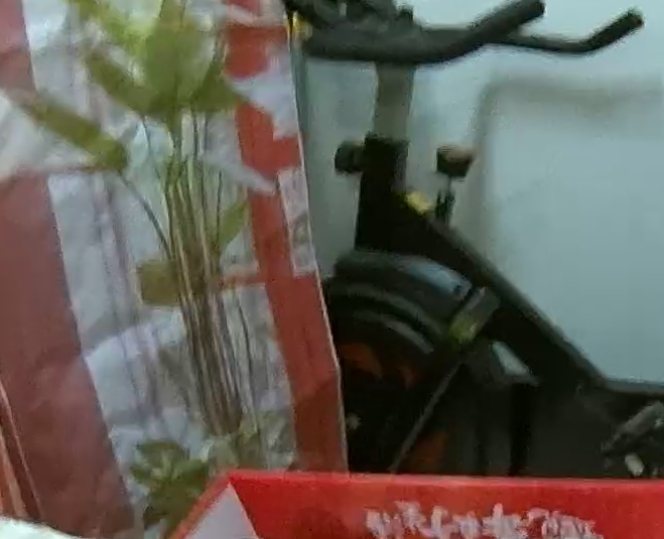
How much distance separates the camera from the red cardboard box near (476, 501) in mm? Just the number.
405
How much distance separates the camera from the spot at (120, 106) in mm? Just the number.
818
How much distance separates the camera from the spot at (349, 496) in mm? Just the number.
432
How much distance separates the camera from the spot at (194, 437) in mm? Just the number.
925
